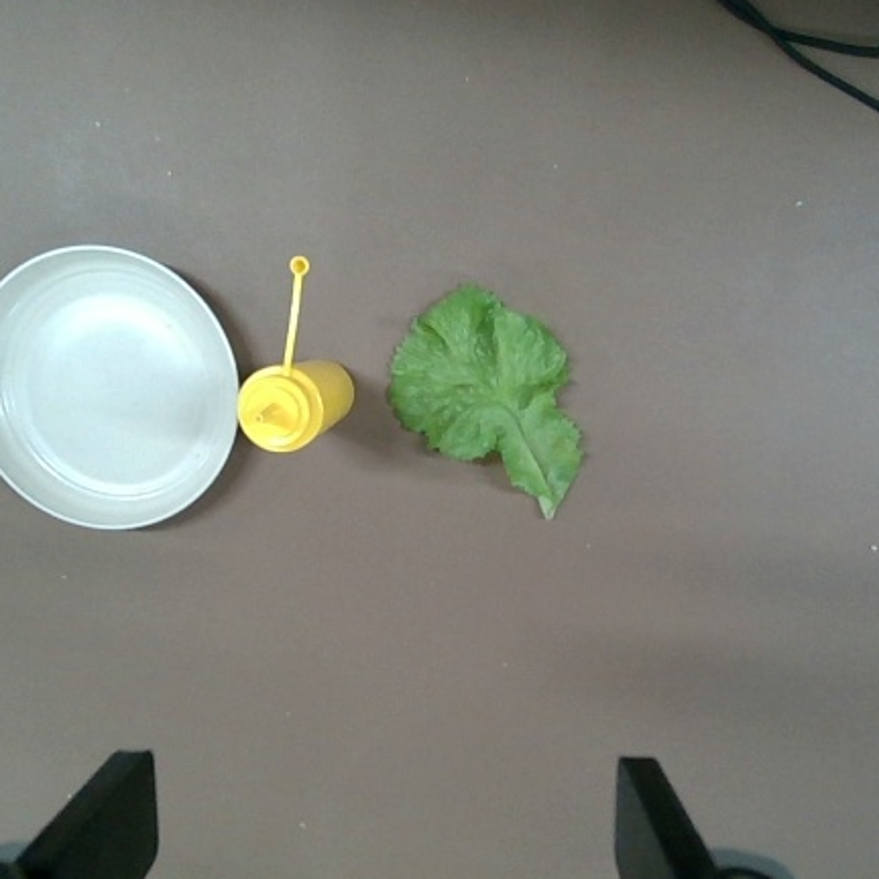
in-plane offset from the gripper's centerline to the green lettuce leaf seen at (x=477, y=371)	Right: 4 centimetres, up: 10 centimetres
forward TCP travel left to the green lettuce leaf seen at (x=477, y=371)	40 centimetres
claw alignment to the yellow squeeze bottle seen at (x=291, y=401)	Left: 7 centimetres, up: 8 centimetres
